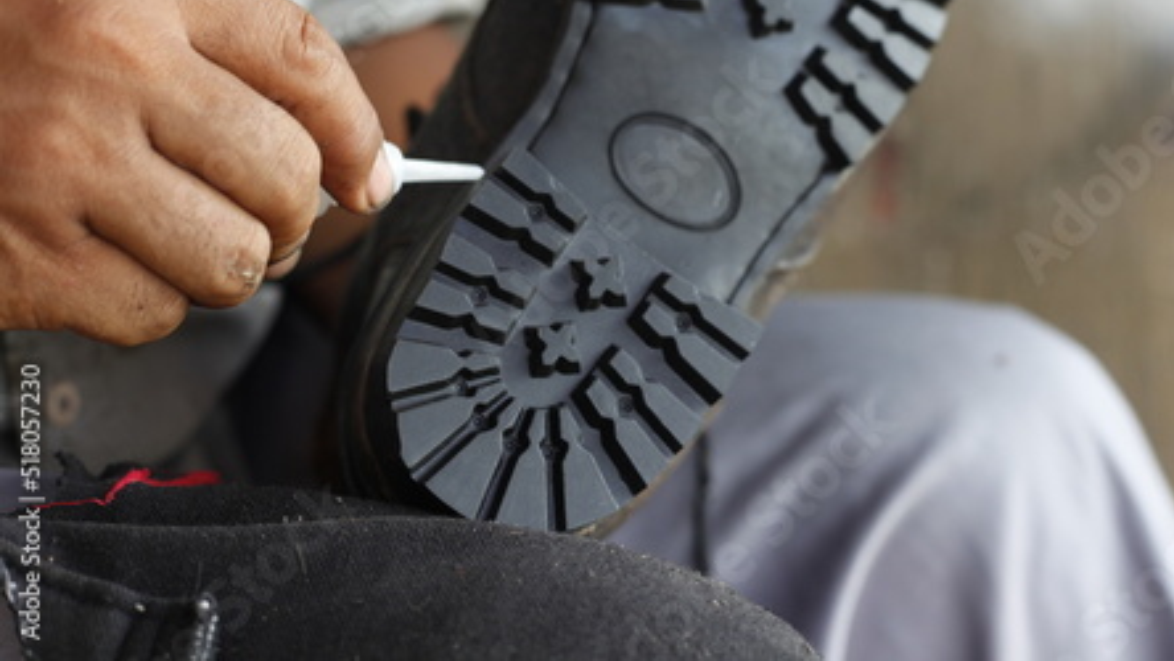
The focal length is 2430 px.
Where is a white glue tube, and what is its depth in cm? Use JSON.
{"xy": [416, 173], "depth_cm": 57.4}
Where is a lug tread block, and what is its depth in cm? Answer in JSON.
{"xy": [696, 334], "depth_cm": 57.2}
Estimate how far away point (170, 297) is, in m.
0.514
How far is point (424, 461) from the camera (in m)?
0.529
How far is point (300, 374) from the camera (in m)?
0.742
